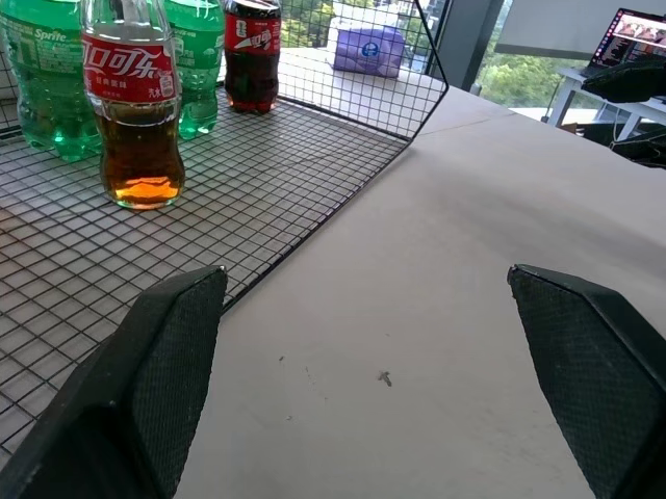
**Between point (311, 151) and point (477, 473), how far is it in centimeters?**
about 31.9 cm

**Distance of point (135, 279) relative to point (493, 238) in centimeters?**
about 25.5 cm

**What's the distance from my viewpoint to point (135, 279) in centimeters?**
about 22.5 cm

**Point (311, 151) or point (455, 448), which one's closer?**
point (455, 448)

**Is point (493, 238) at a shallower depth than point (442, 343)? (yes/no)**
no

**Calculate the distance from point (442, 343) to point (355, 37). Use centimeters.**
about 58.4 cm

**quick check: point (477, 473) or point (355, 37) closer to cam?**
point (477, 473)

